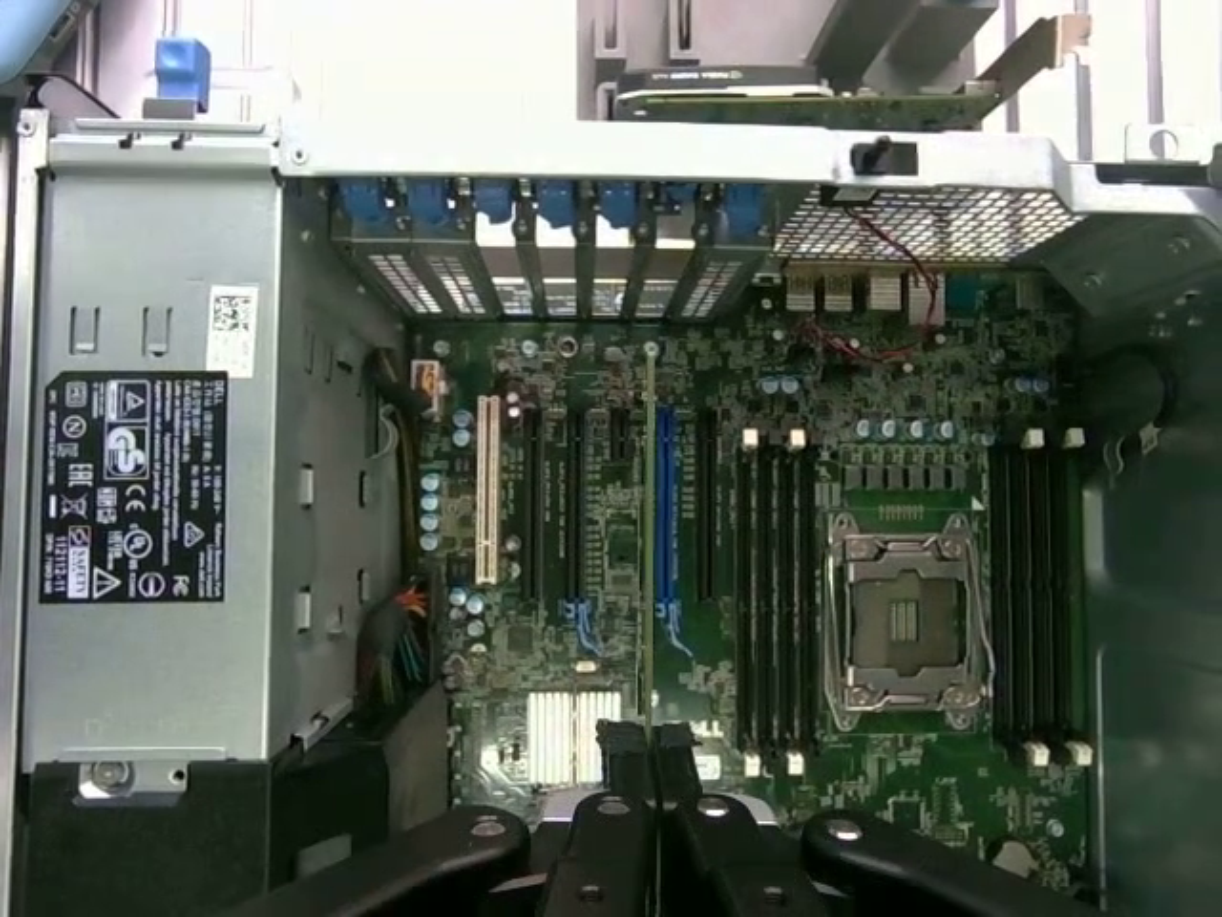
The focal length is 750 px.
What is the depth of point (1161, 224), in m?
0.253
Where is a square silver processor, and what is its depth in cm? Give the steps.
Pixel: (905, 640)
Opposite edges: (906, 534), (908, 712)
Size in pixels = √((908 − 906)² + (712 − 534)²) = 178 px
True size ≈ 8.4 cm
Distance from the camera = focal length × true size / size in pixels = 750 × 8.4 / 178 = 35.4 cm
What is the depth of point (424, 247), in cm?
25.7
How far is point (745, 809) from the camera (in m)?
0.108
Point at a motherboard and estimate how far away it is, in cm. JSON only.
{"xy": [774, 526], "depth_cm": 35.8}
